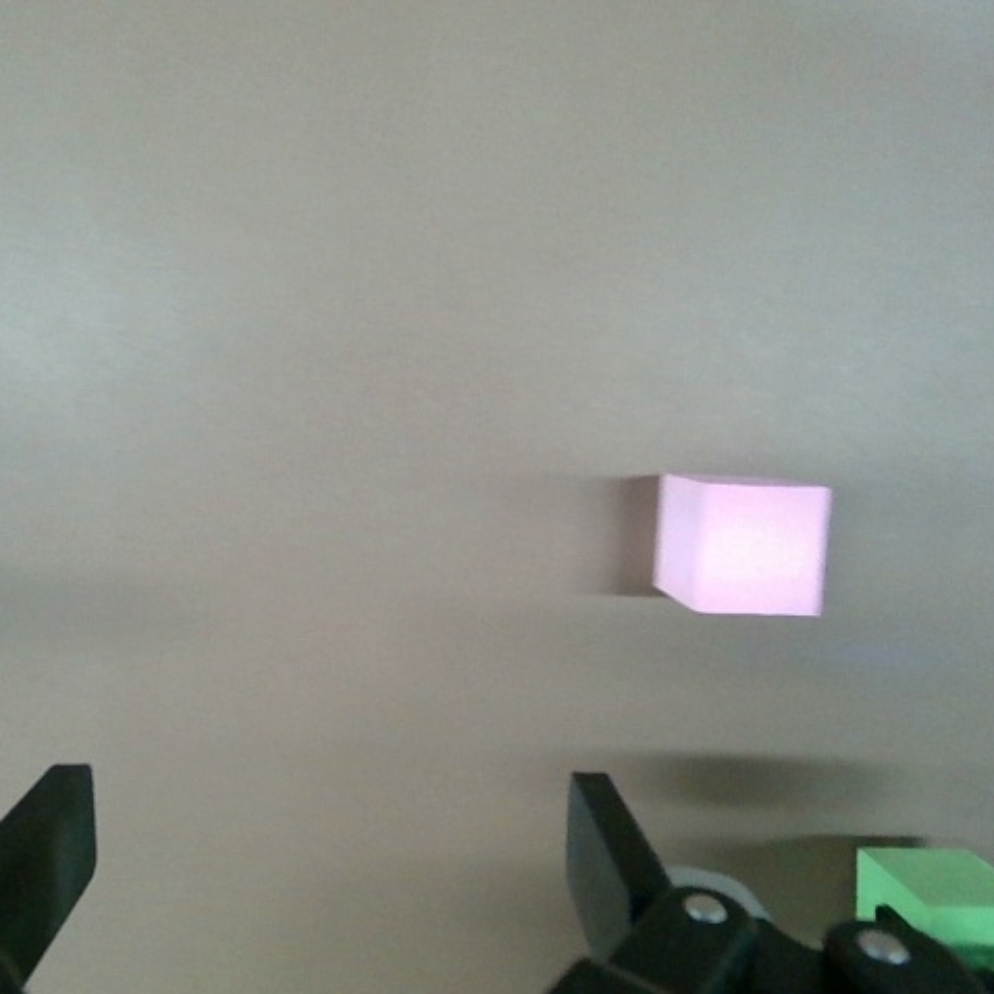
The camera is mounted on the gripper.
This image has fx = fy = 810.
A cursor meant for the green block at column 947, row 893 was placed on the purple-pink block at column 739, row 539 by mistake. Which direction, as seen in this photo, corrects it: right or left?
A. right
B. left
A
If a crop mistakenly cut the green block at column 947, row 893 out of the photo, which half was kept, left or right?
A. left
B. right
A
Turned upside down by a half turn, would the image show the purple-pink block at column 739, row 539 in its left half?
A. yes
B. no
A
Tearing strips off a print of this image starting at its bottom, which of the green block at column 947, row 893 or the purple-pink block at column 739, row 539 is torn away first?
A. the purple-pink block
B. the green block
B
